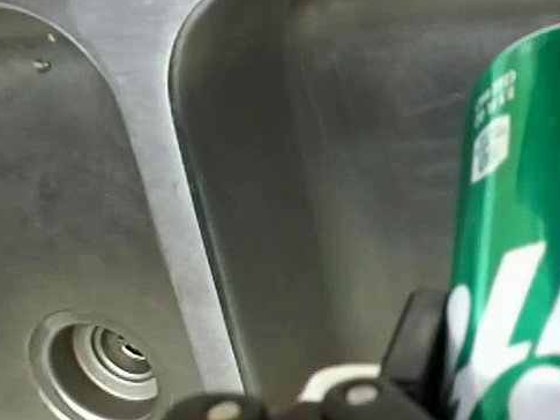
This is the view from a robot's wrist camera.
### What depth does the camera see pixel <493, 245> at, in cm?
12.7

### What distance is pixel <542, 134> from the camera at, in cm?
13.4

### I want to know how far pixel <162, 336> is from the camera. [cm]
57.1

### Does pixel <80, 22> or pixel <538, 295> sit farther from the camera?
pixel <80, 22>

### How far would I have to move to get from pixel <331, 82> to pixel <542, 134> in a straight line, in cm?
30.8

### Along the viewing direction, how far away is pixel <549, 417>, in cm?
10.2

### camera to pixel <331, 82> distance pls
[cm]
43.6

